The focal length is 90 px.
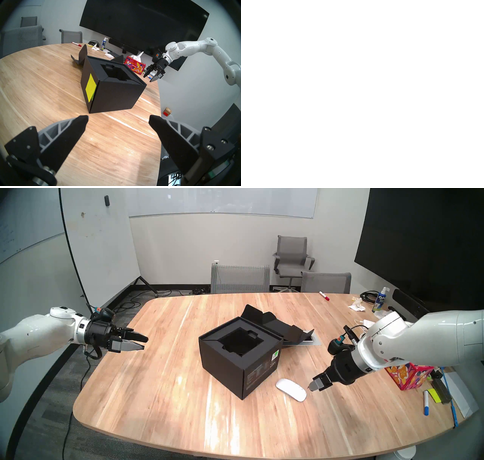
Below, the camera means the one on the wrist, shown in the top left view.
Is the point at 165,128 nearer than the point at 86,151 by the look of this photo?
Yes

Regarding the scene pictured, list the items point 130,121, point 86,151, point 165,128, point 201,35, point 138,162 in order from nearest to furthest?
point 165,128, point 86,151, point 138,162, point 130,121, point 201,35

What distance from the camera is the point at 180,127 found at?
7.4 cm

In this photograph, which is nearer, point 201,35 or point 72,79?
point 72,79

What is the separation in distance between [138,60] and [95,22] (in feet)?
2.957

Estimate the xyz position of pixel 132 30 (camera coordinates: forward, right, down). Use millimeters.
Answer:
(1146, 168, -824)

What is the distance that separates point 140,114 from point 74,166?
0.356m

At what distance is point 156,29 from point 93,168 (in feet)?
4.642

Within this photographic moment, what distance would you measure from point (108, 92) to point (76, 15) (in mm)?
1784

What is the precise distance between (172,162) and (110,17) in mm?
1680

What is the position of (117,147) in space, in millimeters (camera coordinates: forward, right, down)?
(283, -8, 180)

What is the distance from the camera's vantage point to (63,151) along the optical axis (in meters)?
0.065

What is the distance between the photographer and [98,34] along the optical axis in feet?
4.528

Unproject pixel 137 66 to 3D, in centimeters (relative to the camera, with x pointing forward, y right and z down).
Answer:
(100.1, 18.9, -29.3)

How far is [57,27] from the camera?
1.488 metres

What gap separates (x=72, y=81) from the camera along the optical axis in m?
0.464

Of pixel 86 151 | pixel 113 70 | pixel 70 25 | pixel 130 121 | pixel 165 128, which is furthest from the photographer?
pixel 70 25

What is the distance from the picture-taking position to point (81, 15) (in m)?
1.298

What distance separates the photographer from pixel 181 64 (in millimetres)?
1144

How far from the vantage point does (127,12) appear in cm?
104.9

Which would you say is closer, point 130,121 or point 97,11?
point 130,121

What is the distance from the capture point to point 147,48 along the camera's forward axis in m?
1.192

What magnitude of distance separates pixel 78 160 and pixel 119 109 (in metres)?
0.259
